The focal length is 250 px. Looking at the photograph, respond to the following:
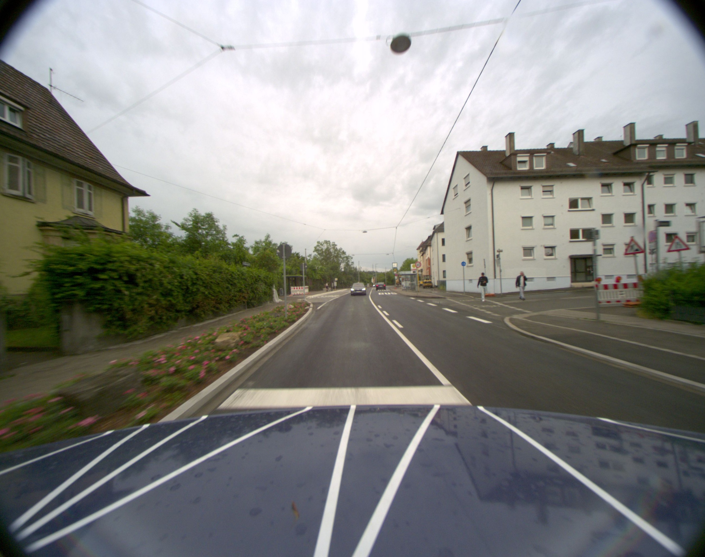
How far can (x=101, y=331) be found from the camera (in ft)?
20.8

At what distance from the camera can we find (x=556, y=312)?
1086 cm

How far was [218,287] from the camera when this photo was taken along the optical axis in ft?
35.7

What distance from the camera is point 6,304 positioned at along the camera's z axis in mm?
4162

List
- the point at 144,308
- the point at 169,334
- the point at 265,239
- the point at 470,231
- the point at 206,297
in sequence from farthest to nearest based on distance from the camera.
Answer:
the point at 265,239, the point at 470,231, the point at 206,297, the point at 169,334, the point at 144,308

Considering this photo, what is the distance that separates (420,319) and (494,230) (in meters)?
15.6

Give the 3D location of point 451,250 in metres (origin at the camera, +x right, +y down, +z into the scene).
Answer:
(11.59, -3.69, 29.51)

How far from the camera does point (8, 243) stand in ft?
31.9

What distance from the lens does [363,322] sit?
9.73 meters

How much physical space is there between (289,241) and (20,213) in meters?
46.6

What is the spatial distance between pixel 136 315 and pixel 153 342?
1248 mm

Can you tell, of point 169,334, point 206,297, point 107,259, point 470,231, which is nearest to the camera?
point 107,259

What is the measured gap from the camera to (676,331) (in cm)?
653

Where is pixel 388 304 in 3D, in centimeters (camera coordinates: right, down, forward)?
(231, 155, 1639)

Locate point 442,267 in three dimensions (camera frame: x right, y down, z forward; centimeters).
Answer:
(1555, -237, 4344)

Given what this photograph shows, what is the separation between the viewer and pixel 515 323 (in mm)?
8427

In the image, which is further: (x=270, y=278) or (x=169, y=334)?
(x=270, y=278)

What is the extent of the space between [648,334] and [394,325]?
652 centimetres

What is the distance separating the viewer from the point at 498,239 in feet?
69.5

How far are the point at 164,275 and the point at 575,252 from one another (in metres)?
28.4

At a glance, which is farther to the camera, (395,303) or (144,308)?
(395,303)

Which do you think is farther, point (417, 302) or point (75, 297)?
point (417, 302)

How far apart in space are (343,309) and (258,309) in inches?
206
